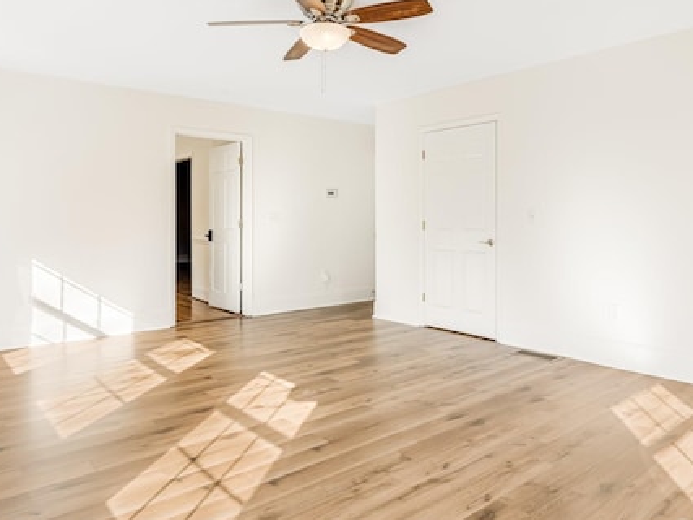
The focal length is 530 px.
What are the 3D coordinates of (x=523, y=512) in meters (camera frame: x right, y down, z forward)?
(0.69, 0.98, 2.07)

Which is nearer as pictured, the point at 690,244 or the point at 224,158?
the point at 690,244

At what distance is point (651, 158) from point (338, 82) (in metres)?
2.91

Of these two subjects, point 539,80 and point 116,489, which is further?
point 539,80

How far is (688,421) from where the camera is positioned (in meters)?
2.91

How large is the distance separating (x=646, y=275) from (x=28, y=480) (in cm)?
394

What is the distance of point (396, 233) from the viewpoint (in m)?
5.96

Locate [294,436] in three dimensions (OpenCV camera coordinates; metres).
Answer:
(-0.27, 0.93, 2.89)

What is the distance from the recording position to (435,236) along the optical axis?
554cm

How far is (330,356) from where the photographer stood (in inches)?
179

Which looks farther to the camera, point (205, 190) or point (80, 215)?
point (205, 190)

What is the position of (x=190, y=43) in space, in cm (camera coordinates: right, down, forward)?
(-117, -164, 406)

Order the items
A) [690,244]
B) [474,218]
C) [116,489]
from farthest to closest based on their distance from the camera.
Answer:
[474,218] → [690,244] → [116,489]

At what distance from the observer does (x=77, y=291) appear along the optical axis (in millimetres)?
5360

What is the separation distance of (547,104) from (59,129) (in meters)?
4.48

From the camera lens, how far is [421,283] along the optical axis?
5.72 metres

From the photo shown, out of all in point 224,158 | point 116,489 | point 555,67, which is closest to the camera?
point 116,489

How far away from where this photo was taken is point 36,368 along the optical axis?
4.41m

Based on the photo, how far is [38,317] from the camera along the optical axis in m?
5.19

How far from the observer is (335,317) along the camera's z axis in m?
6.32

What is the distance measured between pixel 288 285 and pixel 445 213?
239cm

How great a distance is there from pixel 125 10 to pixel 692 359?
175 inches

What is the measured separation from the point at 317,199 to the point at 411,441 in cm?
463
